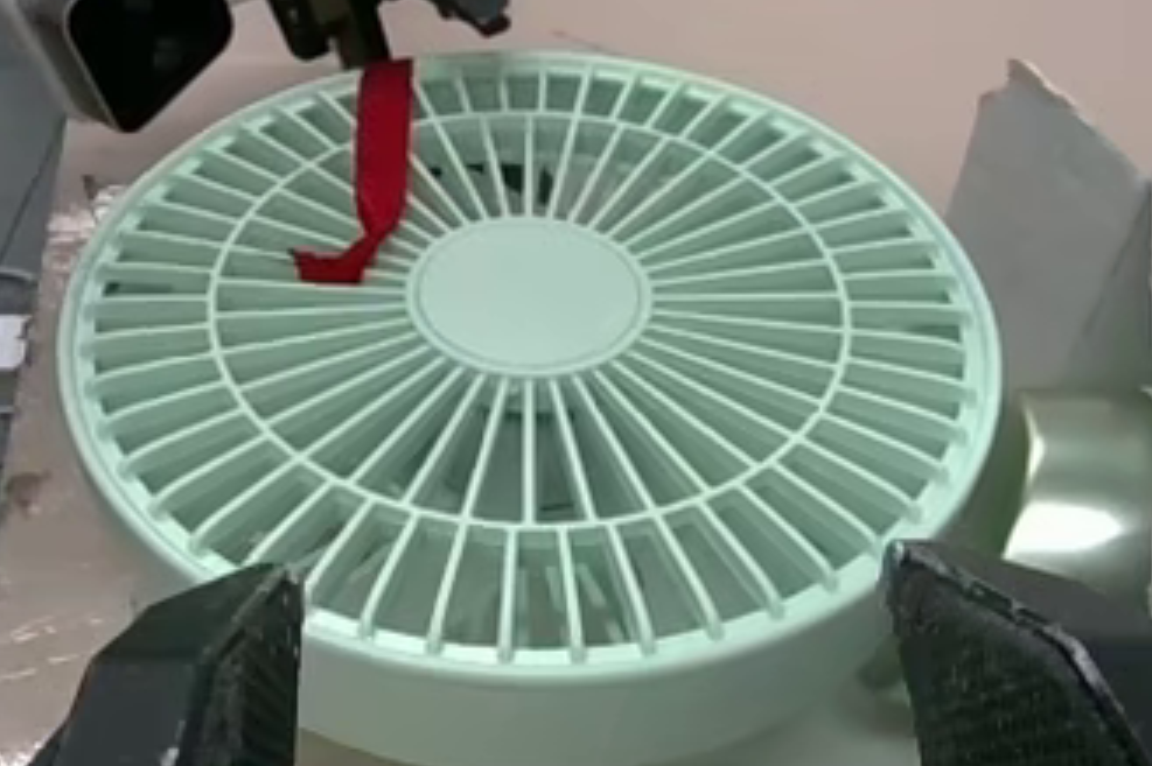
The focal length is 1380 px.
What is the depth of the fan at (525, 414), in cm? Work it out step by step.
Real size ≈ 13.3 cm
Edge pixels: (68, 414), (996, 414)
Size in the image = 996 - 68 = 928 px
Distance from the camera = focal length × real size / size in the image = 1380 × 13.3 / 928 = 19.8 cm
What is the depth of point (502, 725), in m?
0.178
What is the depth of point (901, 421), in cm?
19.9
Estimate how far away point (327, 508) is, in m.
0.188
